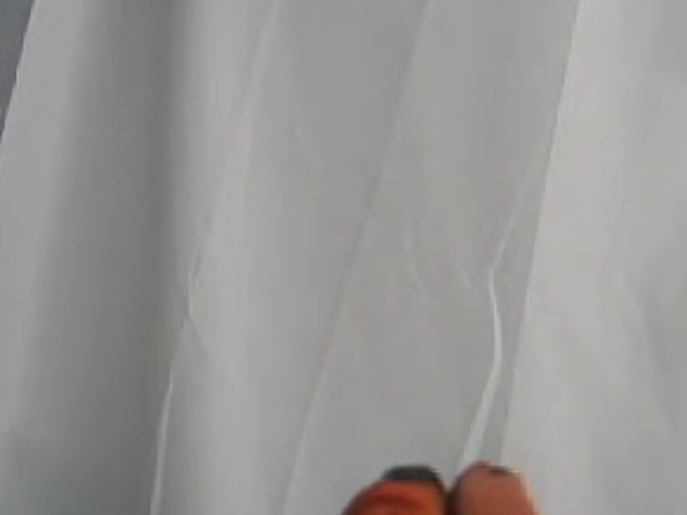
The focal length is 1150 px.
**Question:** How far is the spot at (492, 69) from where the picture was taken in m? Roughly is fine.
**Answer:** Estimated at 0.79 m.

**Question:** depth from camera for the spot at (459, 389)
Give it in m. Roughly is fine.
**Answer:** Somewhere near 0.76 m.

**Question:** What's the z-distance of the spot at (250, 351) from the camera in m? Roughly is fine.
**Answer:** Depth: 0.74 m.

